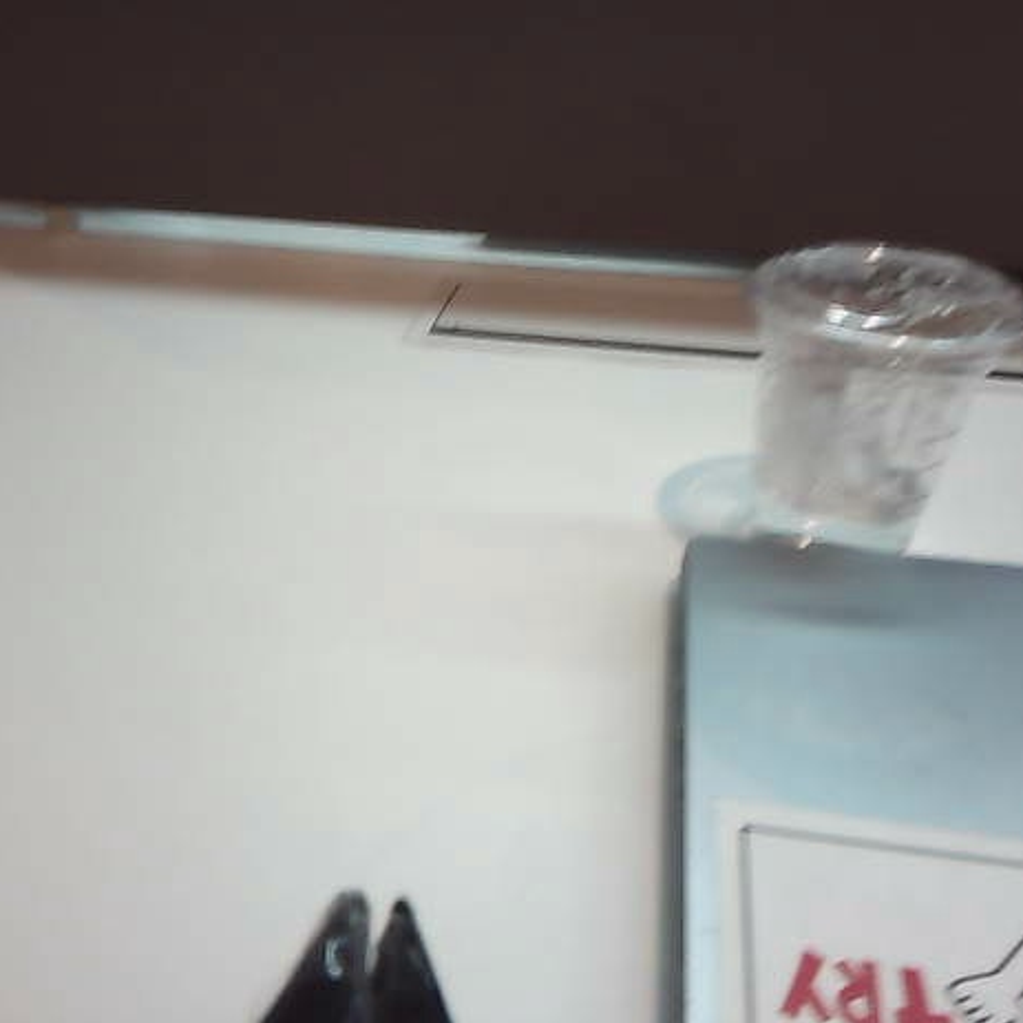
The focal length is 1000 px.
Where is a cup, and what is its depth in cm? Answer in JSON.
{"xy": [880, 336], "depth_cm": 31.9}
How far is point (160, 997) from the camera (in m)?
0.239
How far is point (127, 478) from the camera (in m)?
0.447
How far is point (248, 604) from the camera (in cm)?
36.9
